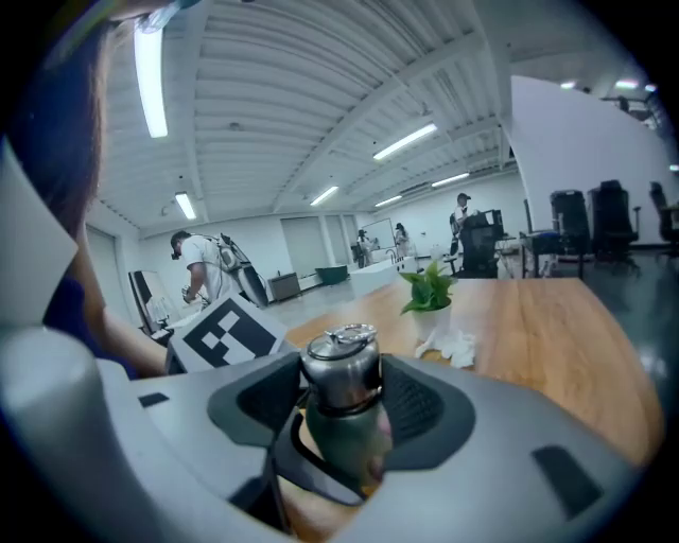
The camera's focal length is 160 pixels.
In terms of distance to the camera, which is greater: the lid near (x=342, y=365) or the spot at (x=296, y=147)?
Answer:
the spot at (x=296, y=147)
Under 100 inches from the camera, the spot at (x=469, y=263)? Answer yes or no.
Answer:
yes
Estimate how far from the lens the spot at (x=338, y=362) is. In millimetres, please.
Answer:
roughly 79 millimetres
